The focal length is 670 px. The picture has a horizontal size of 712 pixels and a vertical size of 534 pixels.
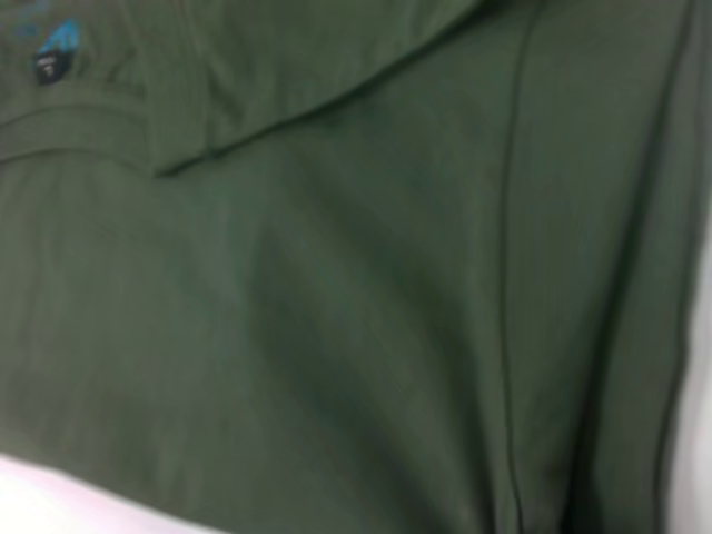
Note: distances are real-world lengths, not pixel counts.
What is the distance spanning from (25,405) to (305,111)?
17.1 cm

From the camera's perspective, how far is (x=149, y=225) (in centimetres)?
26.8

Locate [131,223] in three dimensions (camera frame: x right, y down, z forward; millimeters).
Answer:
(-93, -19, 273)

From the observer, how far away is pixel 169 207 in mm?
264

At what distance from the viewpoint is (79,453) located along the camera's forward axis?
0.27 m

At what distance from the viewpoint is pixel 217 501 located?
9.32 inches

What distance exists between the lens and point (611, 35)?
203 mm

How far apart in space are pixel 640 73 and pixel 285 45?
0.13 metres

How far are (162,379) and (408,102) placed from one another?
0.446ft

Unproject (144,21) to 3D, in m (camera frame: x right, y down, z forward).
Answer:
(-0.092, -0.105, 0.288)

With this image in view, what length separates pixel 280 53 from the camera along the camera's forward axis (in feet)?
0.84

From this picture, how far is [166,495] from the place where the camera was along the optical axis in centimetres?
24.8

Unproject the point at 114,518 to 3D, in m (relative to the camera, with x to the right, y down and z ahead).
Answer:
(-0.095, 0.096, 0.262)

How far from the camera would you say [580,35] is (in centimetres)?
20.8

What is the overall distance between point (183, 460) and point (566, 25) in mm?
196

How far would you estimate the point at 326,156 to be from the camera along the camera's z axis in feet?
0.79
